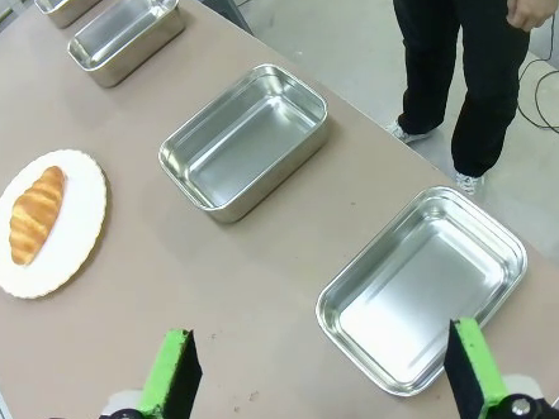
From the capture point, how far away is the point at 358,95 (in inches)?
66.04

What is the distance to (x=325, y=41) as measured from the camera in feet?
5.99

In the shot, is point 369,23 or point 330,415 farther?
point 369,23

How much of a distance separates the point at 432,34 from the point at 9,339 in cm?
110.3

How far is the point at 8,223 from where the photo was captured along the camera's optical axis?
600mm

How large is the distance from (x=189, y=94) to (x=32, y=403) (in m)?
0.47

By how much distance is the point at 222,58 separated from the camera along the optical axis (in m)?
0.65

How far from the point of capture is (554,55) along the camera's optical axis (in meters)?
1.54

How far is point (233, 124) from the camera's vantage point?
1.889 feet

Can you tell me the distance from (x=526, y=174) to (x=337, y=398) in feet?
4.17

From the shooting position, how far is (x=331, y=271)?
1.553 ft

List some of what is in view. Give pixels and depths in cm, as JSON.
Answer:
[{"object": "bread", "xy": [34, 214], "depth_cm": 55.4}, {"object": "pan", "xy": [422, 290], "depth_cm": 44.2}]

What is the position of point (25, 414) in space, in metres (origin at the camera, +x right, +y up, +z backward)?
(-0.326, -0.260, -0.479)

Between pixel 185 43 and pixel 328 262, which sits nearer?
pixel 328 262

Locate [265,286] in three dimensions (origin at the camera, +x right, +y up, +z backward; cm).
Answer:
(-1.5, -8.3, -48.3)

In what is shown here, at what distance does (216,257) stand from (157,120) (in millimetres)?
233

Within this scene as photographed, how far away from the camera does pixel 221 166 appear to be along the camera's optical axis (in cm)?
56.2
